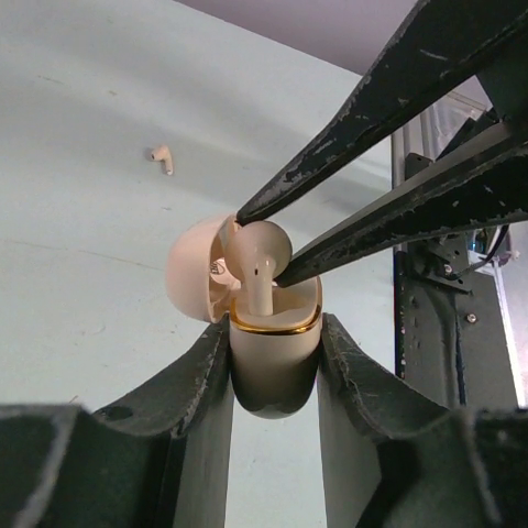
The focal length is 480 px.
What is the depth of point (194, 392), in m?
0.09
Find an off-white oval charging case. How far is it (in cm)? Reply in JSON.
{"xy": [273, 340], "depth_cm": 10.8}
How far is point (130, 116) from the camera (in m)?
0.49
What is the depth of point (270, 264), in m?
0.12
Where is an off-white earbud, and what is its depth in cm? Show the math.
Location: (260, 242)
Edges: (227, 257), (278, 273)
Size in pixels = √((278 - 227)² + (273 - 257)²) = 53 px
Physical size ≈ 1.4 cm
Distance = focal length × physical size / size in pixels = 480 × 1.4 / 53 = 12.7 cm
